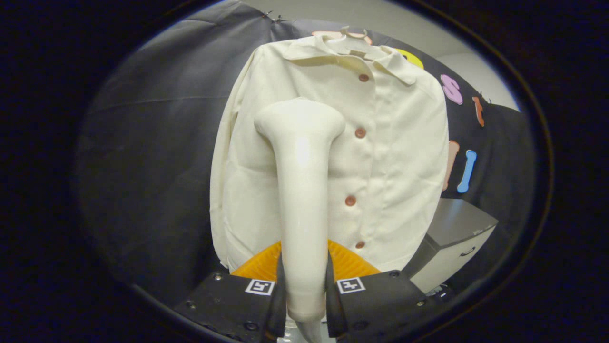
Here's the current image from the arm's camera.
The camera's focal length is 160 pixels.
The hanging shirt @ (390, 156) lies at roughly 190 millimeters from the camera.
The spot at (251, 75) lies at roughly 182 millimeters from the camera.
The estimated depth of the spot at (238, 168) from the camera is 202 millimeters.
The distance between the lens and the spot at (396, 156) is 189 millimeters.
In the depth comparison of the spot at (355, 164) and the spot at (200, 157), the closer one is the spot at (355, 164).
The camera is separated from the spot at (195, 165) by 303 millimeters.
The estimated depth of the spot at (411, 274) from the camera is 213 millimeters.
